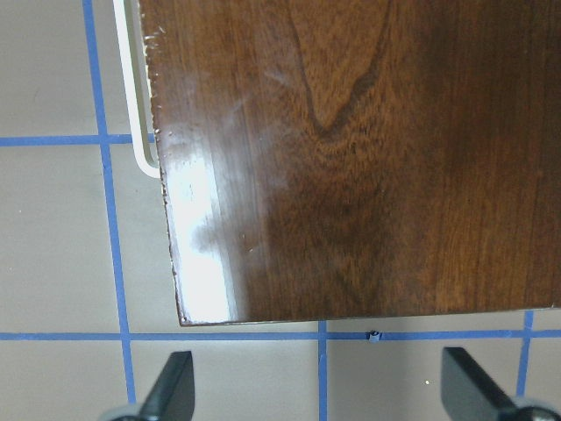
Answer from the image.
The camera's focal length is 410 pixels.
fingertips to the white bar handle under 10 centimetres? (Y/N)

N

